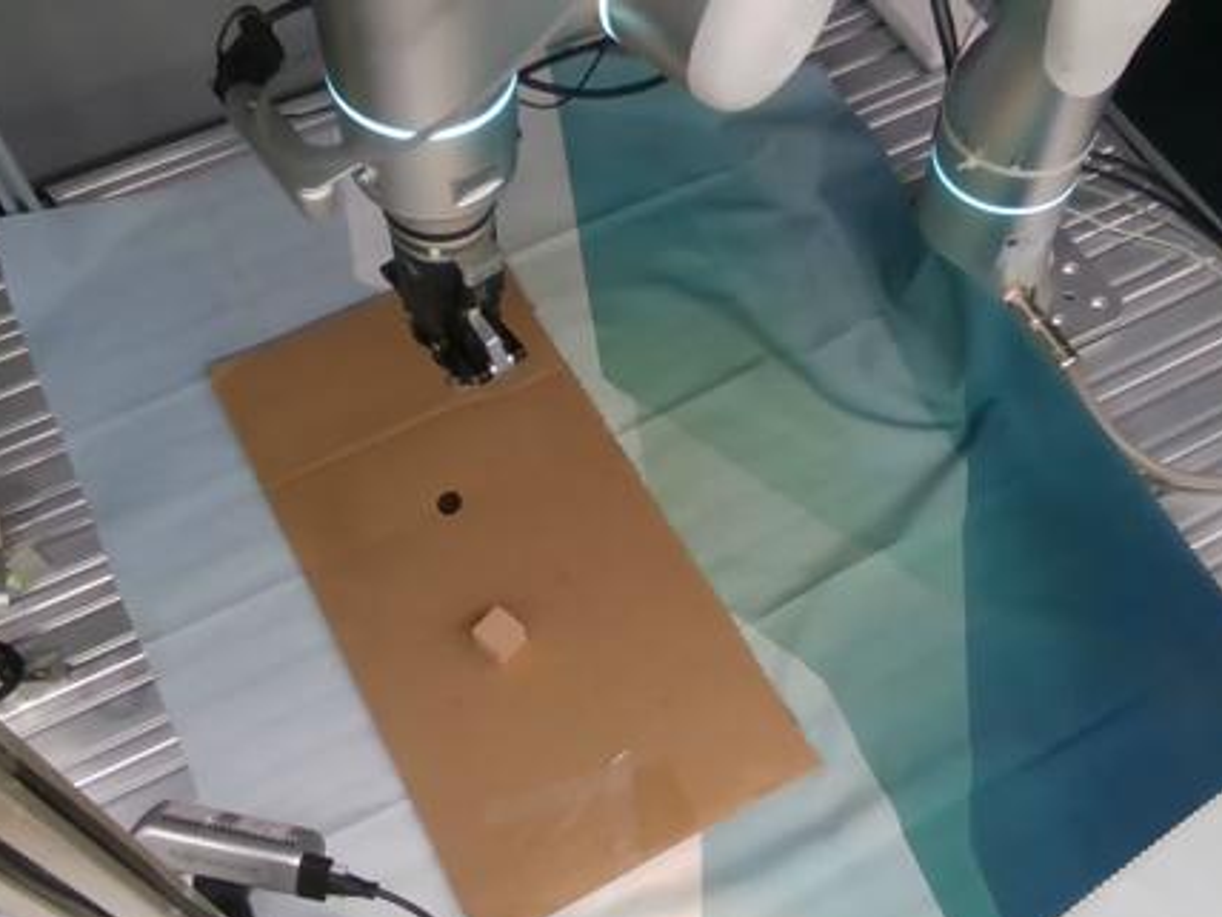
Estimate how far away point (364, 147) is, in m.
0.70
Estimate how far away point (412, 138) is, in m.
0.70
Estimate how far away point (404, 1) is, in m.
0.60
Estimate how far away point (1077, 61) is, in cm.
93.8
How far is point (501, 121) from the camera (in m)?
0.71
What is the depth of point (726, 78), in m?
0.64
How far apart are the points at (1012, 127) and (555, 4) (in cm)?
48.2
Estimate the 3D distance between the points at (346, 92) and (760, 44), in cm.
21.1
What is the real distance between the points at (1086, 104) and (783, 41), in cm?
43.8
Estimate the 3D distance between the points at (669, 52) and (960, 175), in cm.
49.3
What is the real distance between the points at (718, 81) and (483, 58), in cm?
11.7
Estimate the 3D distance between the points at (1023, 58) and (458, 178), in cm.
46.8
